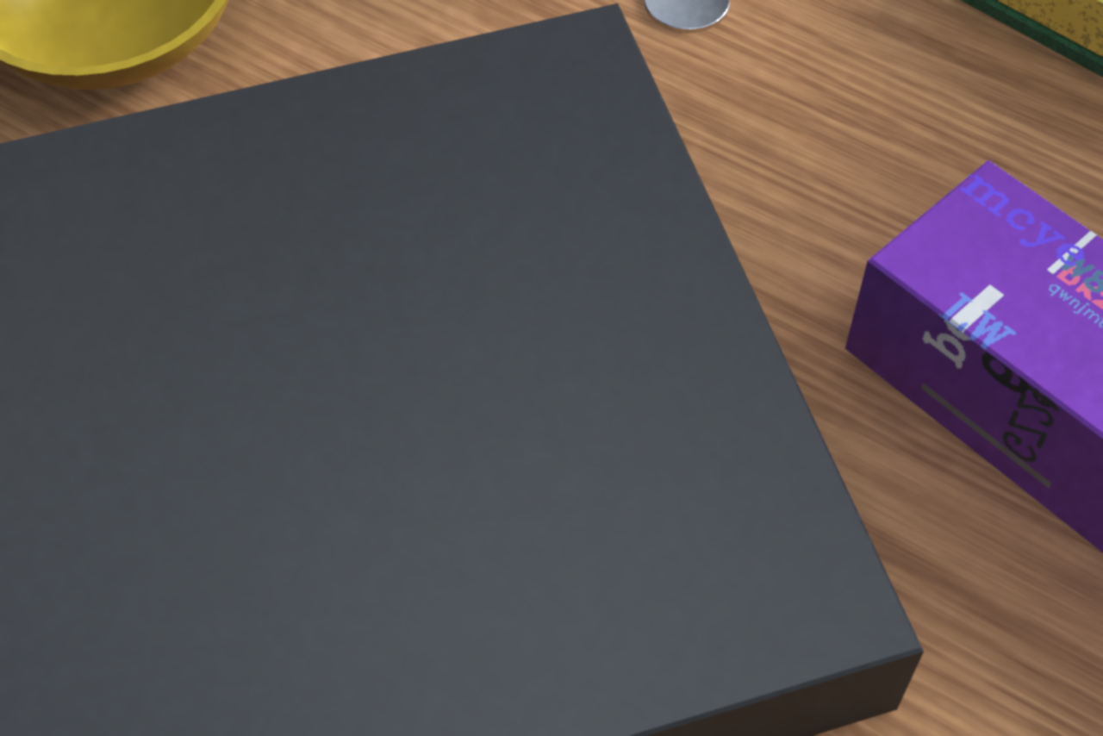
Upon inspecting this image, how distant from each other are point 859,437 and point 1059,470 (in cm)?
4.9

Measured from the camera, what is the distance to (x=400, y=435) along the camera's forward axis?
35.4 cm

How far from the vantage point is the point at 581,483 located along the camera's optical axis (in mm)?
347

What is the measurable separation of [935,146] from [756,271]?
69 millimetres

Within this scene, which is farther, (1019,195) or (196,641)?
(1019,195)

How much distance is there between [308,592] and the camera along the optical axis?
33.3 centimetres

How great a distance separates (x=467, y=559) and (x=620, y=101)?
136 millimetres

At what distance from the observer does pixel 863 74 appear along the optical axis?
1.508 ft

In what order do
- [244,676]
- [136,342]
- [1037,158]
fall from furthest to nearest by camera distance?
[1037,158] > [136,342] > [244,676]

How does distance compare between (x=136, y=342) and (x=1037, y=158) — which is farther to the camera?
(x=1037, y=158)

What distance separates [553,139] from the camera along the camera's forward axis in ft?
1.320

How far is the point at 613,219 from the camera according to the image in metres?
0.388

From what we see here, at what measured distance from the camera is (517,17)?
1.555ft

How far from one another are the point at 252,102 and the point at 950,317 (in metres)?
0.184

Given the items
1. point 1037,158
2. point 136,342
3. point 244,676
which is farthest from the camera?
point 1037,158

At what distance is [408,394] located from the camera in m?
0.360

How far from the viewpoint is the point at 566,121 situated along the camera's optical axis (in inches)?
15.97

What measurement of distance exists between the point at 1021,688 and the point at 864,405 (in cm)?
8.0

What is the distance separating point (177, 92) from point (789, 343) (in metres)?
0.192

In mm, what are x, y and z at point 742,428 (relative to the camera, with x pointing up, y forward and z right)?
(-14, 354, 43)

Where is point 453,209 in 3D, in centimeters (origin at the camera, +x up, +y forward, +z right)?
(3.9, 39.0, -2.4)

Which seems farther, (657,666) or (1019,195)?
(1019,195)

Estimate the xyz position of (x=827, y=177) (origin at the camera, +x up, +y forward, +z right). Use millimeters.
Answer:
(53, 438, 76)
